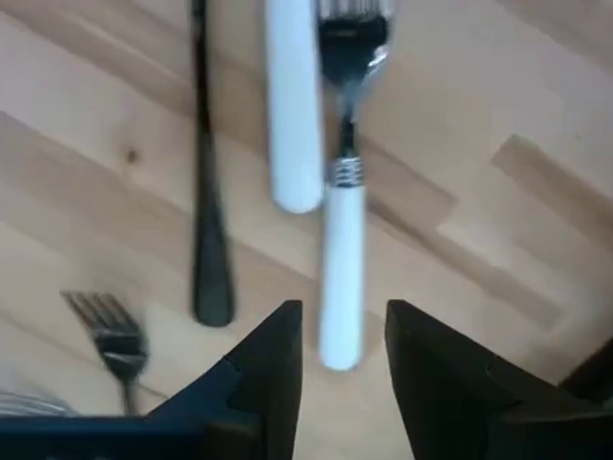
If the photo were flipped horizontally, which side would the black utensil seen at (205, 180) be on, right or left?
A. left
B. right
B
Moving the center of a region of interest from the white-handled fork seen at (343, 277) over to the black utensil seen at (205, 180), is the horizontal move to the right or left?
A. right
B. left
B
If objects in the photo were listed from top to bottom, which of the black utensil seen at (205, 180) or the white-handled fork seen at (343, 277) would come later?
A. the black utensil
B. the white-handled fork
B
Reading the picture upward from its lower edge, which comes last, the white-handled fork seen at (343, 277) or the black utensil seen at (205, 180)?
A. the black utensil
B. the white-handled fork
A
